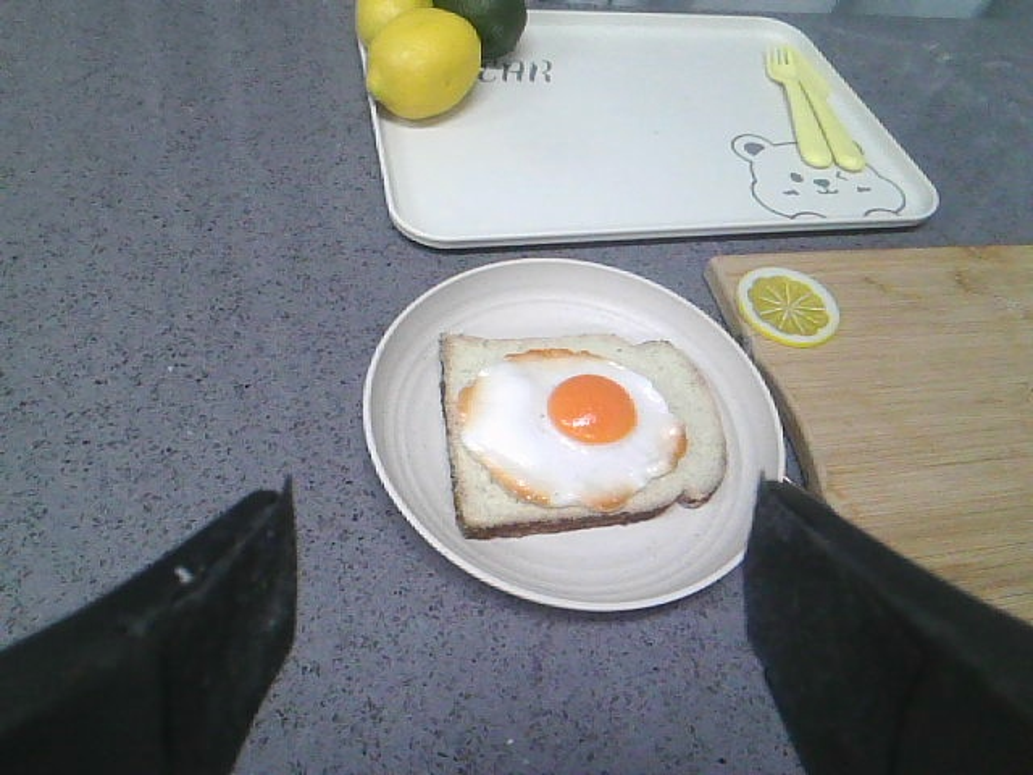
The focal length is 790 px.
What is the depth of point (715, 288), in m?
0.467
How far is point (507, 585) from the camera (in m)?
0.316
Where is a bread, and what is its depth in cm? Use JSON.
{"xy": [489, 512], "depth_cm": 34.0}
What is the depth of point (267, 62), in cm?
56.5
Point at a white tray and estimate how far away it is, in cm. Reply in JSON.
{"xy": [622, 125], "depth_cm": 57.4}
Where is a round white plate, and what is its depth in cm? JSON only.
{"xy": [654, 561], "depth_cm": 35.0}
